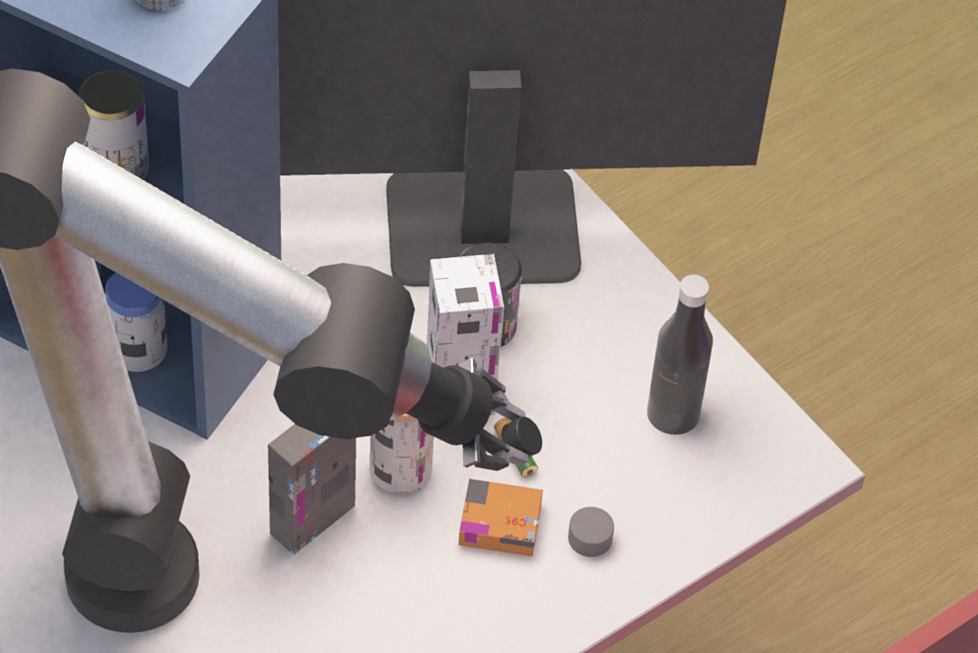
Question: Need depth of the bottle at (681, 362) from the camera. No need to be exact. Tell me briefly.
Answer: The depth is 10 feet.

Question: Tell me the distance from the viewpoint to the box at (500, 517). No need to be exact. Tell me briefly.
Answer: Around 10 feet.

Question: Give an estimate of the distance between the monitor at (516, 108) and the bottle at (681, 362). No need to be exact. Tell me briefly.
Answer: My estimate is 1 foot.

